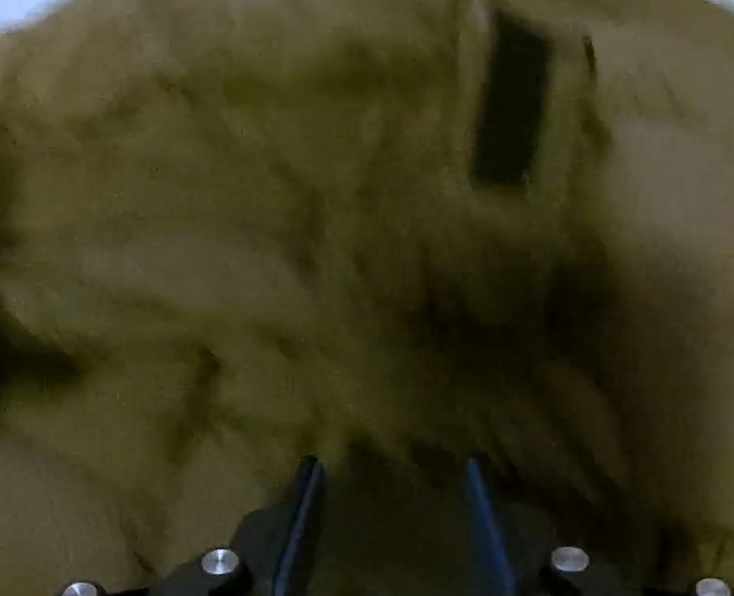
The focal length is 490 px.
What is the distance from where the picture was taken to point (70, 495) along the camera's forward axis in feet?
0.476

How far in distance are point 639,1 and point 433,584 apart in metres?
0.288

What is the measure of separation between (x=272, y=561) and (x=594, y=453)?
9.5cm

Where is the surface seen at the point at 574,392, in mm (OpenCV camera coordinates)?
(61, 27, 132)

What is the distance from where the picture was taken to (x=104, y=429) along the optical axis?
0.155m

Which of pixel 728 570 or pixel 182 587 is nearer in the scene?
pixel 182 587

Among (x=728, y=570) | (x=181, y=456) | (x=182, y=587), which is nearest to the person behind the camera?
(x=182, y=587)

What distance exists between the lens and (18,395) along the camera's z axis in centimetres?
16.7

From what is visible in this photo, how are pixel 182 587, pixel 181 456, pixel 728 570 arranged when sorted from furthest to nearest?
pixel 181 456, pixel 728 570, pixel 182 587

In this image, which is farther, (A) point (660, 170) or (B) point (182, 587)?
(A) point (660, 170)

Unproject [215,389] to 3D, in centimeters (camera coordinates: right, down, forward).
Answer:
(-5.1, 3.0, 15.7)

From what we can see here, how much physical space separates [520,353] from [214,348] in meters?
0.100

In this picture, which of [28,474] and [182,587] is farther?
[28,474]

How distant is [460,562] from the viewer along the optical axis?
0.122m

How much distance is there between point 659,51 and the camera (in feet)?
0.491

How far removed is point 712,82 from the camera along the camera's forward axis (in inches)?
5.53

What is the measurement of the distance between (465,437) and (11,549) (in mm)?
182

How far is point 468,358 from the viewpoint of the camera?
142mm

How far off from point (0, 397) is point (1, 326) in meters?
0.031

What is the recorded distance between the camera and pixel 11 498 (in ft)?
0.480

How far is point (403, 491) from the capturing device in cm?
13.4

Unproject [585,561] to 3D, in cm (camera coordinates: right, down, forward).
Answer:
(3.8, 4.5, 6.9)
